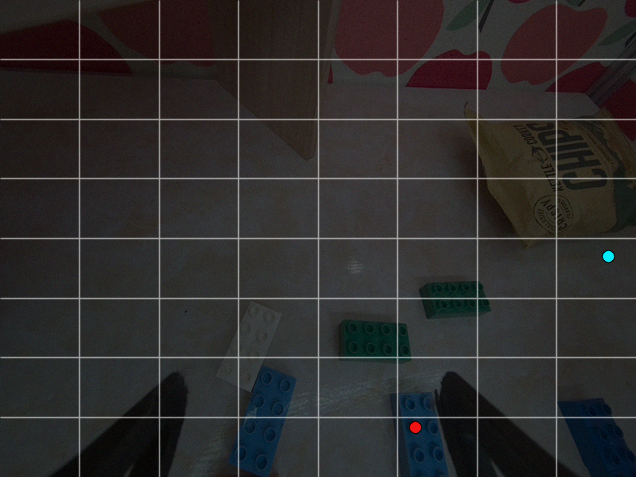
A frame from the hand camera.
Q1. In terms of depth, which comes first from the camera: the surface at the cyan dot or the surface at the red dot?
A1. surface at the red dot

